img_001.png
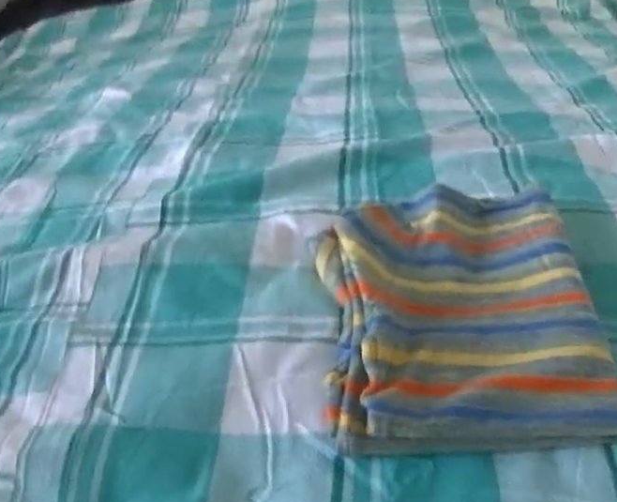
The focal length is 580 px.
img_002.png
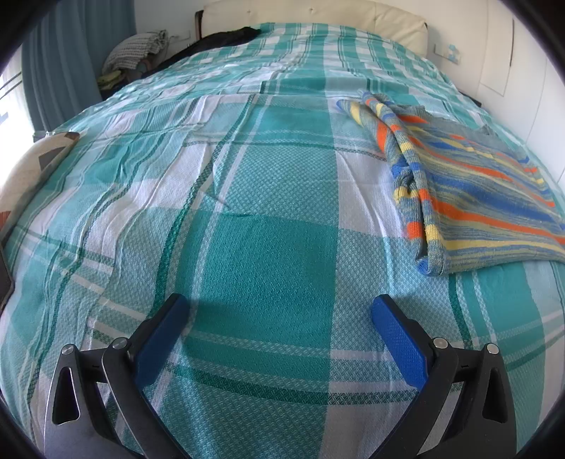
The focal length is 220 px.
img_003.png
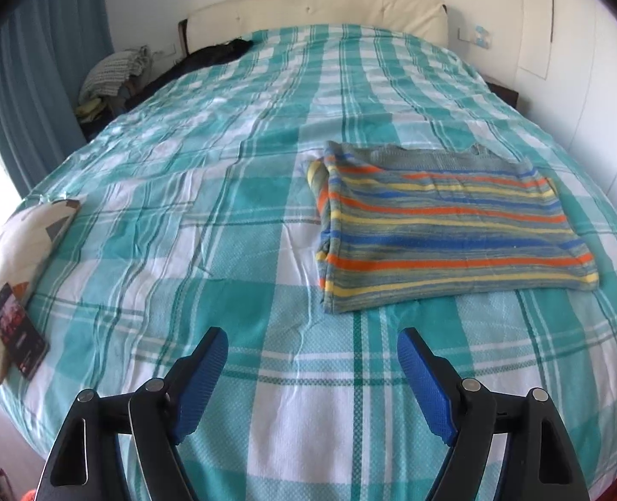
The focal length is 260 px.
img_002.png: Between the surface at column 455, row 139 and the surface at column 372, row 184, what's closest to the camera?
The surface at column 372, row 184.

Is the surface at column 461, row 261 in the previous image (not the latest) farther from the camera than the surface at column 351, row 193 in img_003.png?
No.

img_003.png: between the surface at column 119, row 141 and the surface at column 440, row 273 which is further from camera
The surface at column 119, row 141.

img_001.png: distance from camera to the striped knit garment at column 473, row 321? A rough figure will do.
Approximately 401 mm.

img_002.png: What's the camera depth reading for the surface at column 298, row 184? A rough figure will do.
Approximately 140 mm.

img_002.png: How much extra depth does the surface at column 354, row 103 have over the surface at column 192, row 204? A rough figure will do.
Approximately 80 mm.

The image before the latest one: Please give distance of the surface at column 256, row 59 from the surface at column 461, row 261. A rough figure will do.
Approximately 938 mm.

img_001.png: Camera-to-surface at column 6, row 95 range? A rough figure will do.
Approximately 1093 mm.

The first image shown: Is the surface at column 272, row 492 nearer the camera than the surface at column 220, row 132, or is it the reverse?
The surface at column 272, row 492.

